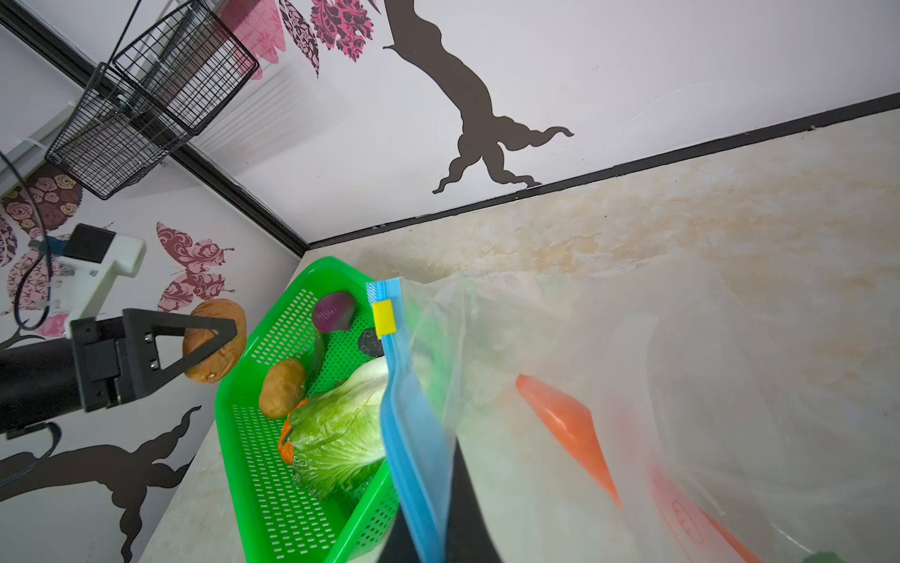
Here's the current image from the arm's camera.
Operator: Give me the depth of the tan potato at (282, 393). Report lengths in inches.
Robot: 18.4in
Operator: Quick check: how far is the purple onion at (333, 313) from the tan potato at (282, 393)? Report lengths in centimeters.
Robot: 12.9cm
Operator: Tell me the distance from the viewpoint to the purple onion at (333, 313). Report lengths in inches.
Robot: 19.7in
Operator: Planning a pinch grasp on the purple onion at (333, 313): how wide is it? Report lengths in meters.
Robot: 0.064m
